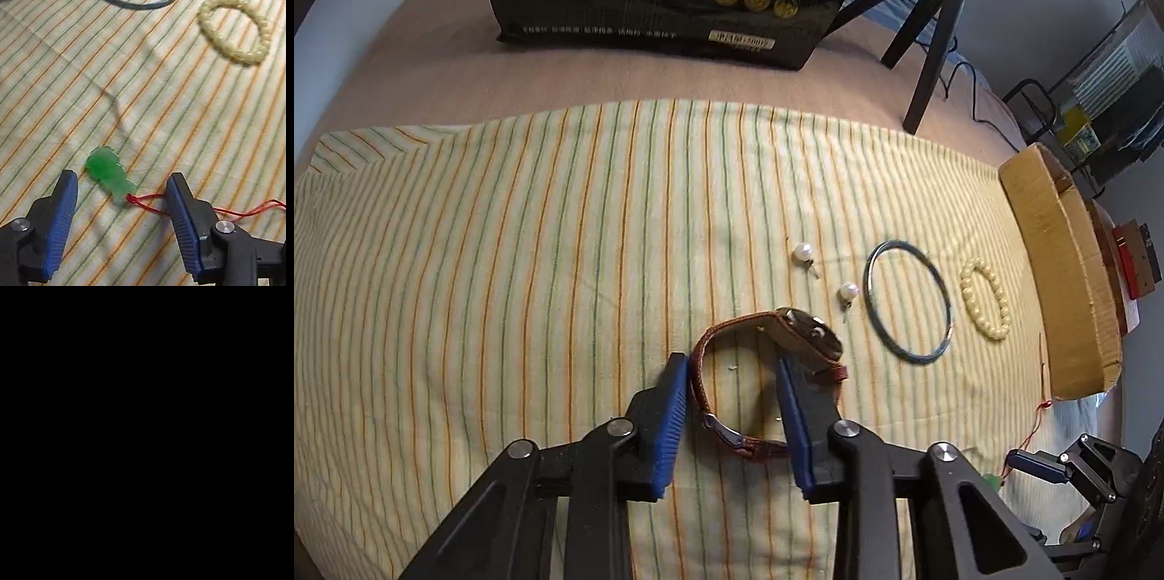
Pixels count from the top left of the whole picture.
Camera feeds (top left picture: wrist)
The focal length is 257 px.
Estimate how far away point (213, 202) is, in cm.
12.0
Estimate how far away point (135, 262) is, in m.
0.110
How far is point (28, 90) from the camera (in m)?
0.148
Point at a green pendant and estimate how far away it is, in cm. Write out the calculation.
Position in the image: (110, 174)
Endpoints: (91, 151), (127, 193)
Span in the image = √((127 − 91)² + (193 − 151)²) = 55 px
Actual span ≈ 2.9 cm
Depth = focal length × actual span ÷ span in the image = 257 × 2.9 ÷ 55 = 13.6 cm
